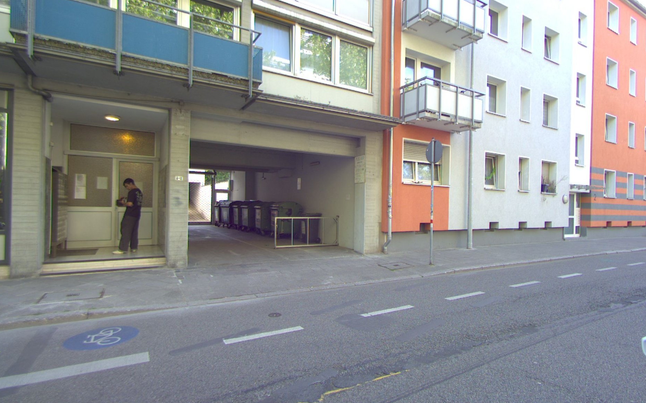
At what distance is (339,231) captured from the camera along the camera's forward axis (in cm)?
1141

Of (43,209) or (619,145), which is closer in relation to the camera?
(43,209)

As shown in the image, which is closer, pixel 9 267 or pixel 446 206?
pixel 9 267

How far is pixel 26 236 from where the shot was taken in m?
6.26

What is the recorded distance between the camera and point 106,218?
29.6 ft

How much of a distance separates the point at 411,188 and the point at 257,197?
10.2 meters

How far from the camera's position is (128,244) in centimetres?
819

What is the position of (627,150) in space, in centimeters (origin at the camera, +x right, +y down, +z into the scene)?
(1704, -272, 1890)

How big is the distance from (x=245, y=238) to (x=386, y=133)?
616 cm

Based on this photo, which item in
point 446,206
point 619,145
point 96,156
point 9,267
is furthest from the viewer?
point 619,145

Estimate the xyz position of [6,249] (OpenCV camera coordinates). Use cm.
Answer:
(-558, 82, 610)

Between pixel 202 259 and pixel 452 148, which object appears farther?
pixel 452 148

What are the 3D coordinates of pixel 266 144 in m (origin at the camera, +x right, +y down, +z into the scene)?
(-1.51, -1.46, 9.13)

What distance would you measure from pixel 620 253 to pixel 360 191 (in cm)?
924

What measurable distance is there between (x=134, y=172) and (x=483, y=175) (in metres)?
12.0

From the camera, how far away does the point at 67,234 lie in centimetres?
859

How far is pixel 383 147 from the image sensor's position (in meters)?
10.2

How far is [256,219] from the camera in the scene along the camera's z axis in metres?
14.9

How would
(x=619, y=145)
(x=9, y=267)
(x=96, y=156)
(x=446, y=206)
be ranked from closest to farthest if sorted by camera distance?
(x=9, y=267)
(x=96, y=156)
(x=446, y=206)
(x=619, y=145)

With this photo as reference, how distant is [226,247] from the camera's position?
9.91 metres

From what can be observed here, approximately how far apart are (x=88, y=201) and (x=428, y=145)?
29.2ft

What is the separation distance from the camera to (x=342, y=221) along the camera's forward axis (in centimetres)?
1130

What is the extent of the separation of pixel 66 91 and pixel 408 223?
9039mm
